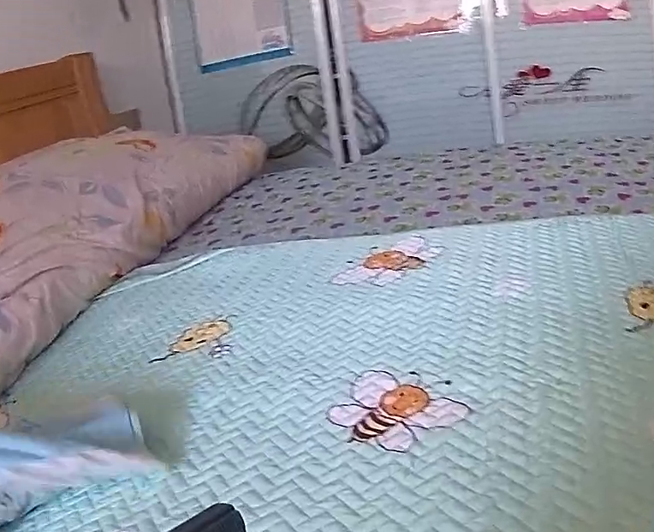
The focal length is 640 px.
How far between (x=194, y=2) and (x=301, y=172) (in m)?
1.31

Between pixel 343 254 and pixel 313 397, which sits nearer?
pixel 313 397

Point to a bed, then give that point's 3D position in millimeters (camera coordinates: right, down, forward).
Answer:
(532, 365), at (204, 98, 610)

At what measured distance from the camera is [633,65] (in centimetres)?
229.0

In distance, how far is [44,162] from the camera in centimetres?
131.8

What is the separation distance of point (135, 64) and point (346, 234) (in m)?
1.74

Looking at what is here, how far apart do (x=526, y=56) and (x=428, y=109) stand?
0.46 metres

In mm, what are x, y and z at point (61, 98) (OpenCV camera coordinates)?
(-833, -527, 1813)

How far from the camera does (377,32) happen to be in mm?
2527

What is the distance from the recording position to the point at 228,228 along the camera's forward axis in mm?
1411

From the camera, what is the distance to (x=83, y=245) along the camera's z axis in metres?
1.09

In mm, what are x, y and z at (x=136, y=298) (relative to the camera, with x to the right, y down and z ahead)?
(-330, 48, 1071)

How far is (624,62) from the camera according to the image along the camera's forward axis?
7.529 feet

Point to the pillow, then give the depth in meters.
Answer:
[18, 245], 1.001 meters

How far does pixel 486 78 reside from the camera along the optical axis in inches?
97.39

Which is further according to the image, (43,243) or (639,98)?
(639,98)

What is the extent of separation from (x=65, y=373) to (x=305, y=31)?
6.822ft

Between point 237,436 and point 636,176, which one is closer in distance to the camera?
point 237,436

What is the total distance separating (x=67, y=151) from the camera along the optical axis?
139.5cm

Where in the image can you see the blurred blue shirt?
[9, 468]
